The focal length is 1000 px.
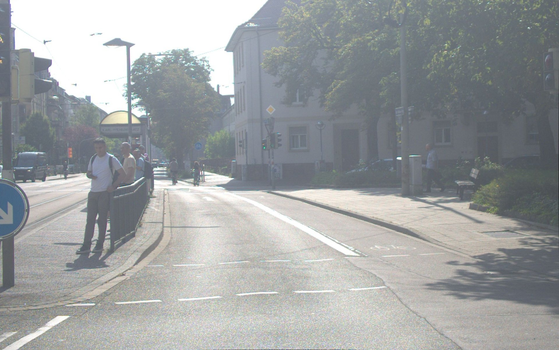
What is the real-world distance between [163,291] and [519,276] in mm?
4982

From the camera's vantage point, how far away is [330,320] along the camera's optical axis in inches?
376

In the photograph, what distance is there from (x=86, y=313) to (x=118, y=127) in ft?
68.9

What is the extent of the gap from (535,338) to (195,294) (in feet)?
14.3

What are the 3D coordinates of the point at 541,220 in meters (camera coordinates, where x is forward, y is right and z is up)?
(20.52, 5.42, -1.01)

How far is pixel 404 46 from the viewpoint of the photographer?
41658 mm

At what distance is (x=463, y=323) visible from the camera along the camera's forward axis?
8.94 m

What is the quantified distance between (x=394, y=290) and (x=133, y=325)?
3663 mm

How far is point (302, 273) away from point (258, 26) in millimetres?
54027

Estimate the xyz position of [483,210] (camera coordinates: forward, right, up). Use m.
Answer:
(23.97, 4.95, -0.93)

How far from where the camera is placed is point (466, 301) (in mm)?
10555

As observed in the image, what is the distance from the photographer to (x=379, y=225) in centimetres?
2287

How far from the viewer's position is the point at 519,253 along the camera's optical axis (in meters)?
16.1

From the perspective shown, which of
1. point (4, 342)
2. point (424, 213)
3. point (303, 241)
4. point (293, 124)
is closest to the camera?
point (4, 342)

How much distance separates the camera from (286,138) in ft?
177

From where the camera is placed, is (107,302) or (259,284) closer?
(107,302)

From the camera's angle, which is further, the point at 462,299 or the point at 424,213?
the point at 424,213

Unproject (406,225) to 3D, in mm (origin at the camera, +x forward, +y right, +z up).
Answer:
(21417, 2773, -1158)

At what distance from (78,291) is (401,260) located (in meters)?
5.91

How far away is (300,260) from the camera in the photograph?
1565 cm

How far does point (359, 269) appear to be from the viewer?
1395cm

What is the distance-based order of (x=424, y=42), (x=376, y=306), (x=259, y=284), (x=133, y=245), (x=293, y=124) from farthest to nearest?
1. (x=293, y=124)
2. (x=424, y=42)
3. (x=133, y=245)
4. (x=259, y=284)
5. (x=376, y=306)

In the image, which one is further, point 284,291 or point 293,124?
point 293,124
